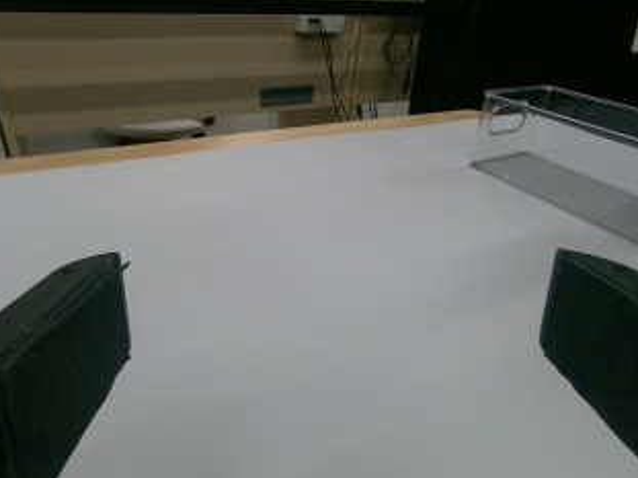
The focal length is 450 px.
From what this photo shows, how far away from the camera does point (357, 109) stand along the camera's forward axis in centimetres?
179.0

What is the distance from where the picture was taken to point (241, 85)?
1.50m

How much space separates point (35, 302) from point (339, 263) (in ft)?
0.77

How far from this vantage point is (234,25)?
4.566ft

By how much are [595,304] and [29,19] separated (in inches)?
56.58

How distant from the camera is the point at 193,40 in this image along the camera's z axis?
135.2cm

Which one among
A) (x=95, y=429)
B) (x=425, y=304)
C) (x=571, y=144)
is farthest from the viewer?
(x=571, y=144)

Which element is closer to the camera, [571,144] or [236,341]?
[236,341]

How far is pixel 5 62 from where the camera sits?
1135 mm

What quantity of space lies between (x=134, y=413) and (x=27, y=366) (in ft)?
0.47

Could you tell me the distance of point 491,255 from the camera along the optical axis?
1.051 feet

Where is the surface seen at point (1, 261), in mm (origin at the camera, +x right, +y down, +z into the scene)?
(-197, 14, 262)

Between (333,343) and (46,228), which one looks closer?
(333,343)

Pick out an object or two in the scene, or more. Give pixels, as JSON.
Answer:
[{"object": "clear tray", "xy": [614, 150]}]

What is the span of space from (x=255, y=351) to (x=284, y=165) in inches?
9.59

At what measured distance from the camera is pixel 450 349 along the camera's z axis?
9.23 inches

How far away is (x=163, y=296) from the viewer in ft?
0.81

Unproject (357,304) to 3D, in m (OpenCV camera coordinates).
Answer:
(0.022, 0.038, 0.259)
